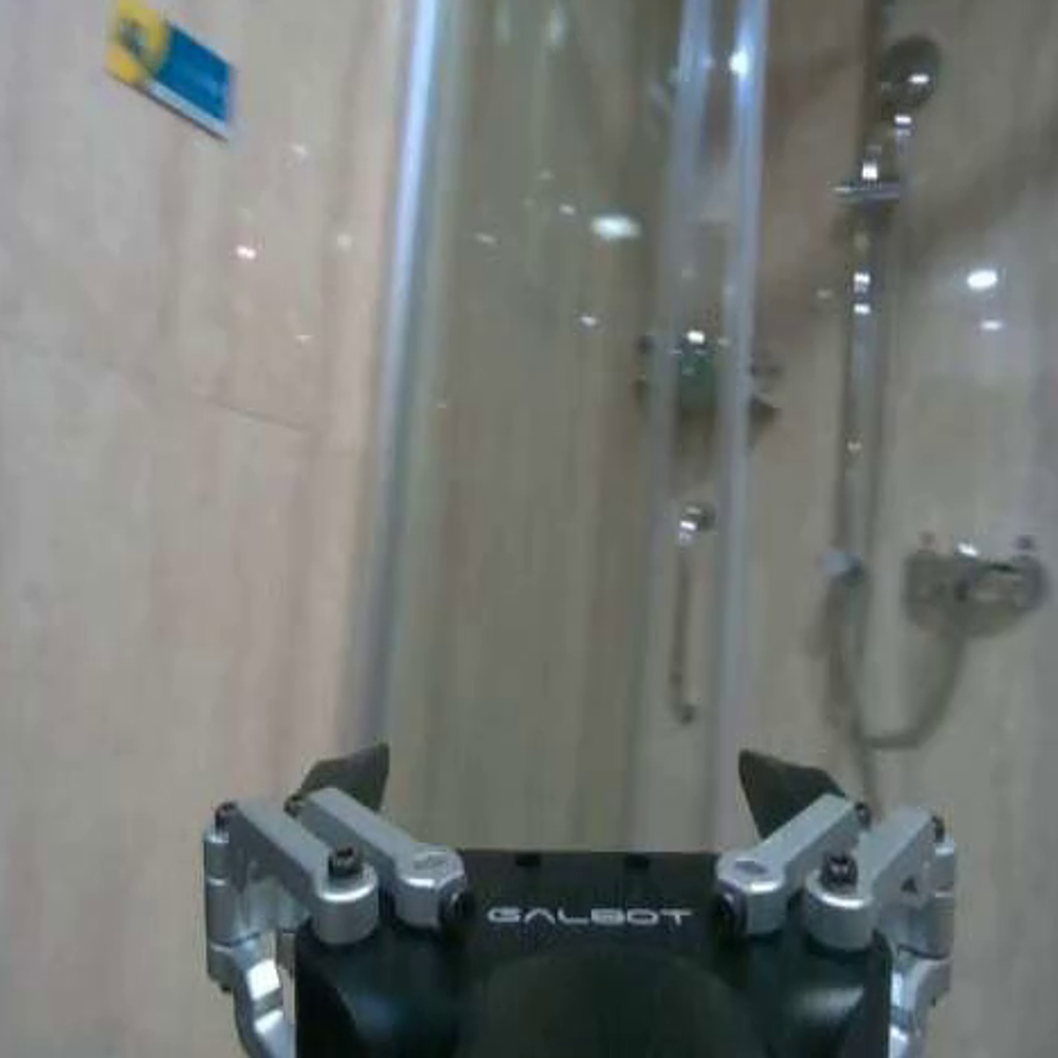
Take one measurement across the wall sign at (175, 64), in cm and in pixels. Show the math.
Actual size ≈ 6.5 cm
Edges: (153, 95), (194, 38)
Size in pixels = sqrt((194 - 153)^2 + (95 - 38)^2) = 70 px
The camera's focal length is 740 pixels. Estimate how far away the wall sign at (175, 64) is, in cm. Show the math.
Distance = focal length * actual size / size in pixels = 740 * 6.5 / 70 = 68.7 cm
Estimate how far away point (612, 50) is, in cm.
84.3
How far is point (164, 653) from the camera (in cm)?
74.1
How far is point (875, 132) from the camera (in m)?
0.94
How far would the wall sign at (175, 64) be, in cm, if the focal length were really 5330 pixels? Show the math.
Distance = focal length * actual size / size in pixels = 5330 * 6.5 / 70 = 494.9 cm
